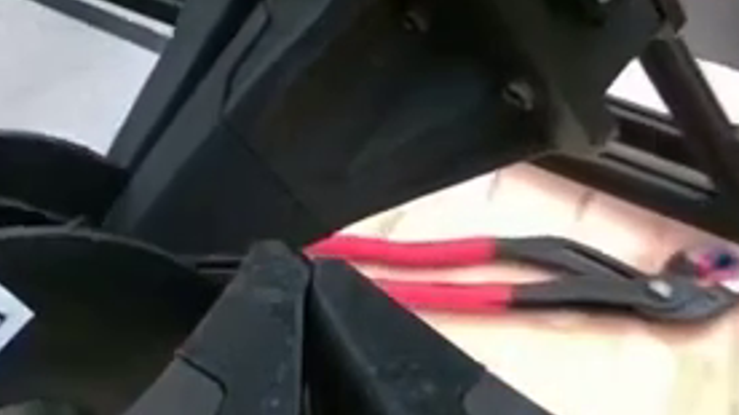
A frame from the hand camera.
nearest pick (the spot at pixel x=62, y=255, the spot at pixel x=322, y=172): spot at pixel x=62, y=255
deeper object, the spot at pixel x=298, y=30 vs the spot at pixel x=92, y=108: spot at pixel x=92, y=108
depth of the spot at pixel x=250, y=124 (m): 0.119
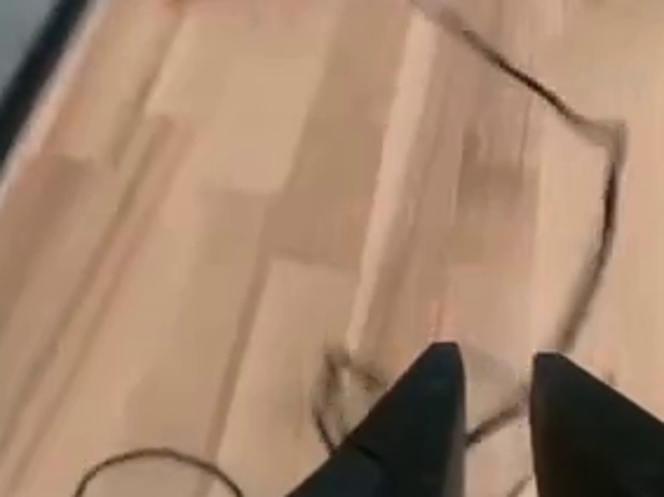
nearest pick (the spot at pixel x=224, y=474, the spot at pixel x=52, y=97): spot at pixel x=224, y=474
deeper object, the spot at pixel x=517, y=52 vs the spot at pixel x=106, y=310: spot at pixel x=517, y=52
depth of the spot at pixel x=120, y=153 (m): 0.409
